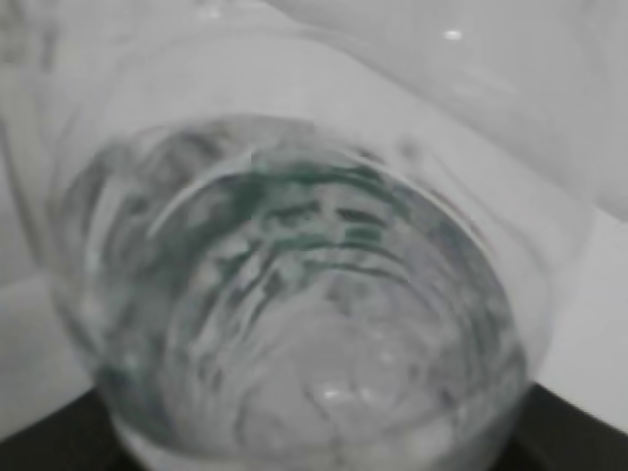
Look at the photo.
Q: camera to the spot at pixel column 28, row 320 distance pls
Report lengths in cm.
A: Roughly 19.2cm from the viewpoint.
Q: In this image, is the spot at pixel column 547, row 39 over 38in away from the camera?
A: Nope.
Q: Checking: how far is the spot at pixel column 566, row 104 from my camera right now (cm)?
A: Close to 39.7cm.
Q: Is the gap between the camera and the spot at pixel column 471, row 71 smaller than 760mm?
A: Yep.
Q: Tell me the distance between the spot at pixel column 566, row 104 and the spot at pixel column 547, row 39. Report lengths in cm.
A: I get 5.4cm.
